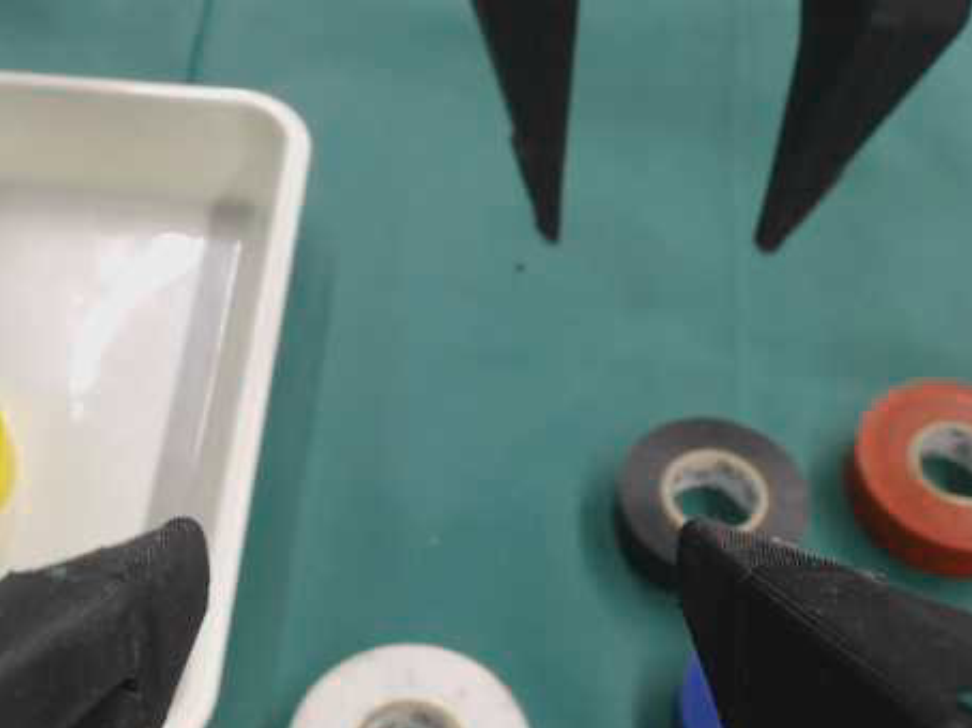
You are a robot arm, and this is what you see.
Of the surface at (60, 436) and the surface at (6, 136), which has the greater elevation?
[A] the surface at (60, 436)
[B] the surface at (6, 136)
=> [B] the surface at (6, 136)
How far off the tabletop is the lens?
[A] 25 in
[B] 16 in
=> [B] 16 in
